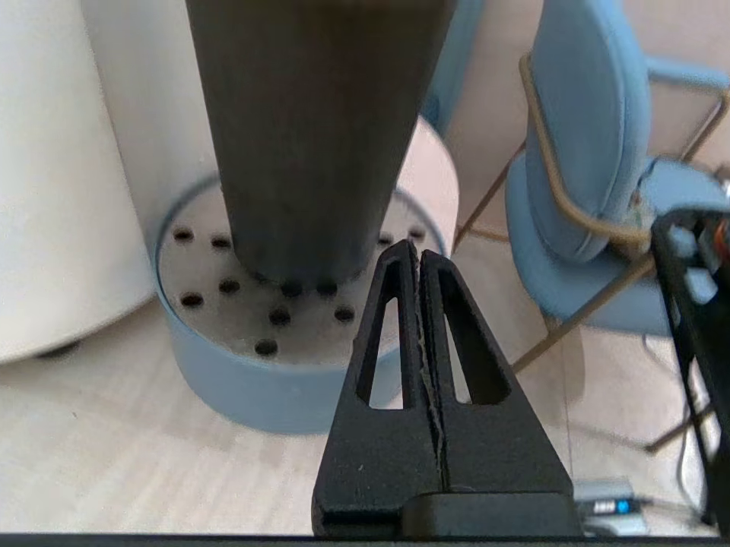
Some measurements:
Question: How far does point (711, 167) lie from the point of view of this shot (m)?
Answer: 1.168 m

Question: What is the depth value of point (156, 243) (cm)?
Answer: 19.7 cm

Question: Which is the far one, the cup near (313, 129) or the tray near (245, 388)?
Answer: the tray

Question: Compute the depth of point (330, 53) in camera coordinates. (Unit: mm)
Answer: 117 mm

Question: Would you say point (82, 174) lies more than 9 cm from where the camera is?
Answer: yes

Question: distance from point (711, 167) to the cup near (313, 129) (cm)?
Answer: 134.2 cm

